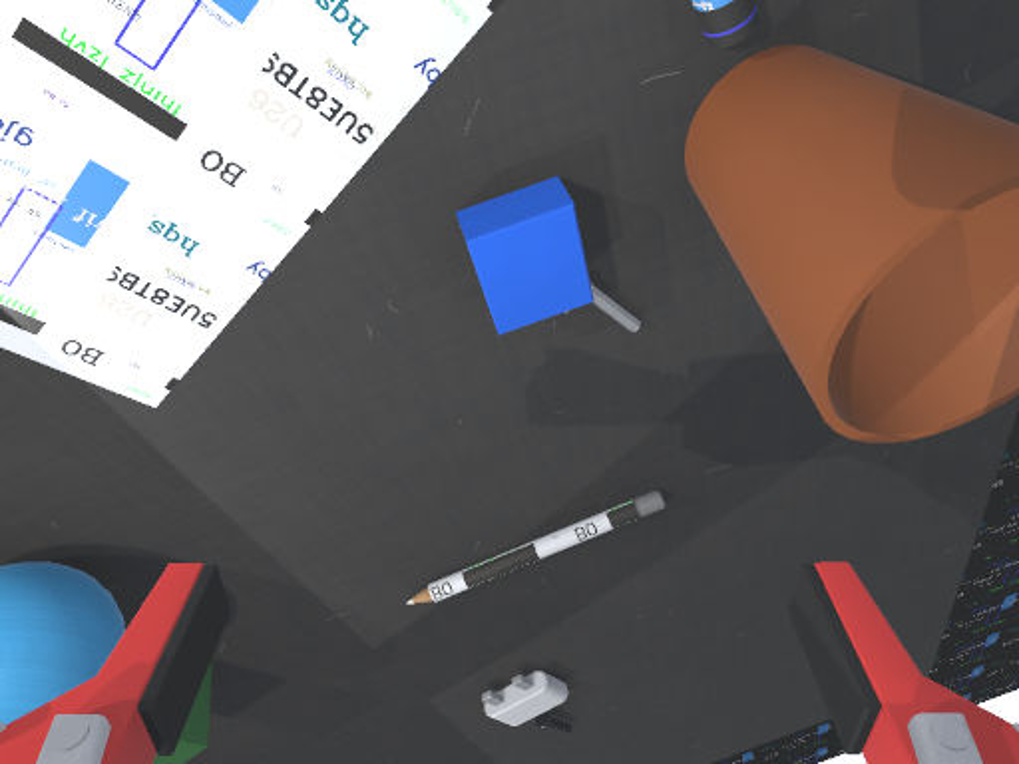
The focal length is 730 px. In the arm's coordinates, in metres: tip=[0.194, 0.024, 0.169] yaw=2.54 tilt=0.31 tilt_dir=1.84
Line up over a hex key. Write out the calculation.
Hex key: at (613, 311)
Spot straight below the gripper: (406, 211)
Error right in the image ≈ 0.068 m
Error up in the image ≈ -0.048 m
Image right, in the arm's axes = (cos(yaw), sin(yaw)) = (cos(2.54), sin(2.54)) = (-0.824, 0.566)
Image up, in the arm's axes = (-sin(yaw), cos(yaw)) = (-0.566, -0.824)
Move = error right × image right + error up × image up = 0.068 × (-0.824, 0.566) + (-0.048) × (-0.566, -0.824) = (-0.029, 0.078) m
Goal = tip + move = (0.194, 0.024) + (-0.029, 0.078) = (0.165, 0.102) m
Distance to move = √((-0.029)² + 0.078²) = 0.083 m
Lined up before moving (within 0.02 m)? 0.083 ≥ 0.02, so no
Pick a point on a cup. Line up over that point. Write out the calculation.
Cup: at (844, 211)
Spot straight below the gripper: (406, 211)
Error right in the image ≈ 0.085 m
Error up in the image ≈ 0.032 m
Image right, in the arm's axes = (cos(yaw), sin(yaw)) = (cos(2.54), sin(2.54)) = (-0.824, 0.566)
Image up, in the arm's axes = (-sin(yaw), cos(yaw)) = (-0.566, -0.824)
Move = error right × image right + error up × image up = 0.085 × (-0.824, 0.566) + 0.032 × (-0.566, -0.824) = (-0.088, 0.022) m
Goal = tip + move = (0.194, 0.024) + (-0.088, 0.022) = (0.106, 0.046) m
Distance to move = √((-0.088)² + 0.022²) = 0.091 m
Lined up before moving (within 0.02 m)? 0.091 ≥ 0.02, so no
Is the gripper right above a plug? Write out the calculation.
Plug: at (524, 699)
Spot straight below the gripper: (406, 211)
Error right in the image ≈ 0.037 m
Error up in the image ≈ -0.331 m
Image right, in the arm's axes = (cos(yaw), sin(yaw)) = (cos(2.54), sin(2.54)) = (-0.824, 0.566)
Image up, in the arm's axes = (-sin(yaw), cos(yaw)) = (-0.566, -0.824)
Move = error right × image right + error up × image up = 0.037 × (-0.824, 0.566) + (-0.331) × (-0.566, -0.824) = (0.157, 0.294) m
Goal = tip + move = (0.194, 0.024) + (0.157, 0.294) = (0.351, 0.318) m
Distance to move = √(0.157² + 0.294²) = 0.333 m
Lined up (within 0.02 m)? 0.333 ≥ 0.02, so no
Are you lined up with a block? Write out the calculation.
Block: at (528, 253)
Spot straight below the gripper: (406, 211)
Error right in the image ≈ 0.033 m
Error up in the image ≈ -0.009 m
Image right, in the arm's axes = (cos(yaw), sin(yaw)) = (cos(2.54), sin(2.54)) = (-0.824, 0.566)
Image up, in the arm's axes = (-sin(yaw), cos(yaw)) = (-0.566, -0.824)
Move = error right × image right + error up × image up = 0.033 × (-0.824, 0.566) + (-0.009) × (-0.566, -0.824) = (-0.022, 0.026) m
Goal = tip + move = (0.194, 0.024) + (-0.022, 0.026) = (0.172, 0.050) m
Distance to move = √((-0.022)² + 0.026²) = 0.034 m
Lined up (within 0.02 m)? 0.034 ≥ 0.02, so no
